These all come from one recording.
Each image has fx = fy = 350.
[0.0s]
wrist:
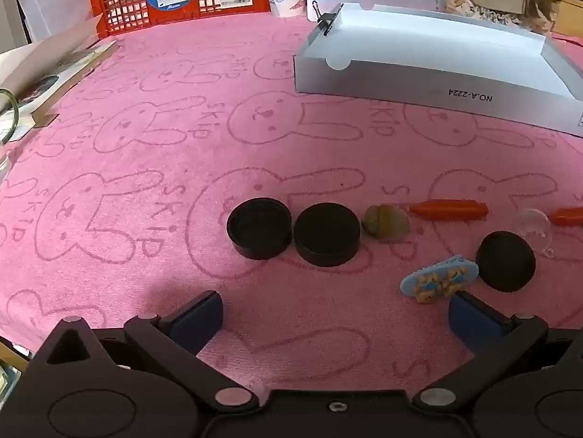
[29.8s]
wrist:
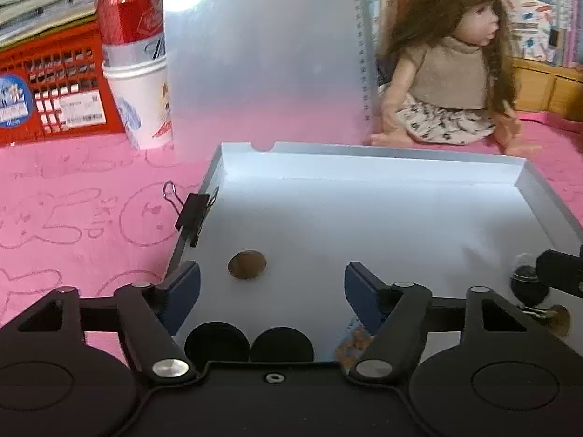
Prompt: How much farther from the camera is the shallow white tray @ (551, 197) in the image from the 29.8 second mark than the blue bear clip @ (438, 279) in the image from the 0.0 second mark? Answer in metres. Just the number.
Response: 0.083

